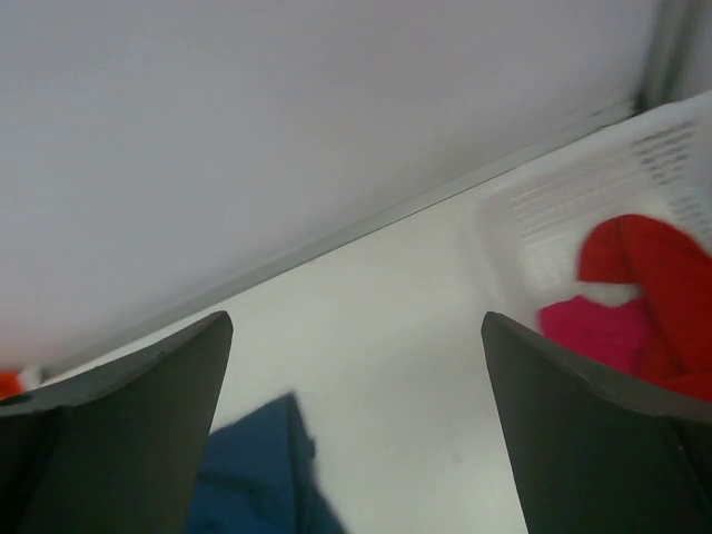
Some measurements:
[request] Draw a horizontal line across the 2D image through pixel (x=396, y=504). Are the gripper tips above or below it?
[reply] above
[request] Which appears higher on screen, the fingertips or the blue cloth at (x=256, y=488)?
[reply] the fingertips
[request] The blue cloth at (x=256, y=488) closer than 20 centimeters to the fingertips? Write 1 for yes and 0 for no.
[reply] 0
